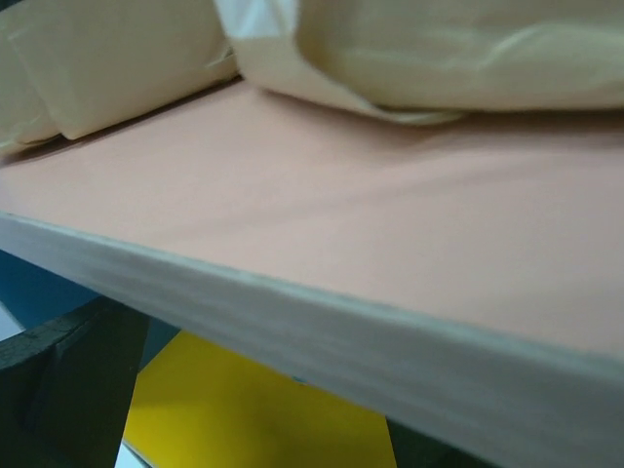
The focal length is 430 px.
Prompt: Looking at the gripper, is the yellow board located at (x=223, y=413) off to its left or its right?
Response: Left

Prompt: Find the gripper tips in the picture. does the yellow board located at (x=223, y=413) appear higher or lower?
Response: Lower

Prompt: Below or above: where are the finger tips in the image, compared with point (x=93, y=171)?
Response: Below

